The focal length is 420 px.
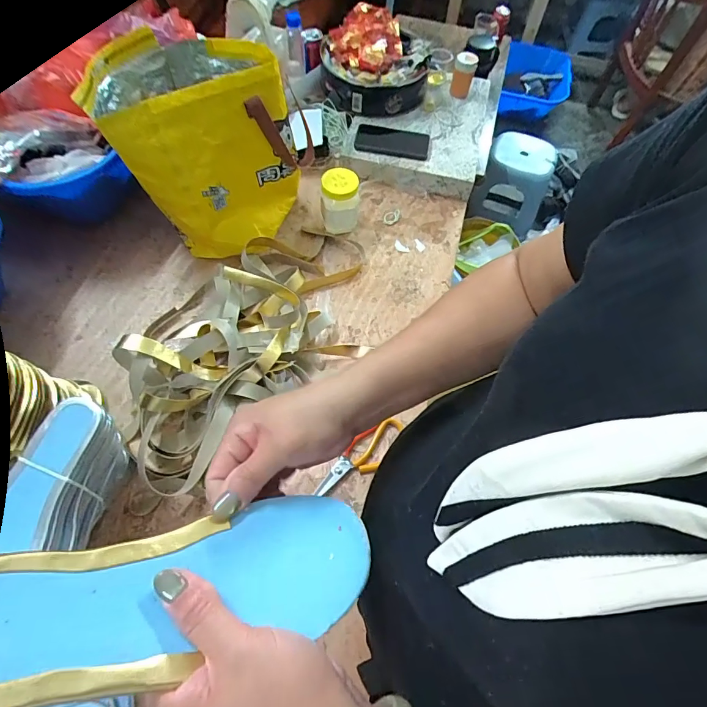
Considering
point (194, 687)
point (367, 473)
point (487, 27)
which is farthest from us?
point (487, 27)

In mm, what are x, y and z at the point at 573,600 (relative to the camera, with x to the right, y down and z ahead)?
(69, 78, 130)

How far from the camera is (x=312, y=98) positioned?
1.04 metres

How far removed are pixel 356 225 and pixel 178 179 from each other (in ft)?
1.16

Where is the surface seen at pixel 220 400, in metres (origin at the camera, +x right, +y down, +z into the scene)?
(-0.203, 0.073, 0.635)

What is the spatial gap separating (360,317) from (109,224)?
505 millimetres

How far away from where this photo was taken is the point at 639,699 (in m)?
0.11

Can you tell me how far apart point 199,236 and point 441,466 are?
0.68 m

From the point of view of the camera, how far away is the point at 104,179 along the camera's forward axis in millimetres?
710

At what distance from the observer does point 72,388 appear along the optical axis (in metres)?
0.61

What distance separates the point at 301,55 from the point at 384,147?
39.7 cm

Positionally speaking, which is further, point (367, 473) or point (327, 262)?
point (327, 262)

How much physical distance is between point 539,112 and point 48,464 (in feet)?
8.59

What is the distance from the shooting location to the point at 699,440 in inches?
4.68

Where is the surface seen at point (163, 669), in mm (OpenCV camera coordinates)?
(-92, 153, 201)

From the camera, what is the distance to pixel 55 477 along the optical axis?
46.4 centimetres

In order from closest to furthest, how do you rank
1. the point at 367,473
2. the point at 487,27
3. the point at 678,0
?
the point at 367,473, the point at 487,27, the point at 678,0

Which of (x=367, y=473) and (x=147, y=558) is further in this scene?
(x=367, y=473)

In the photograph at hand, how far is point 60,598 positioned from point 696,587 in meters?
0.26

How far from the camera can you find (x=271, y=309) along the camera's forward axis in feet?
2.48

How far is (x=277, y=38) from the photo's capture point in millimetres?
1029

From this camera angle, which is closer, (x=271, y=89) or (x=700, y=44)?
(x=271, y=89)

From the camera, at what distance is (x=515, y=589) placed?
149mm
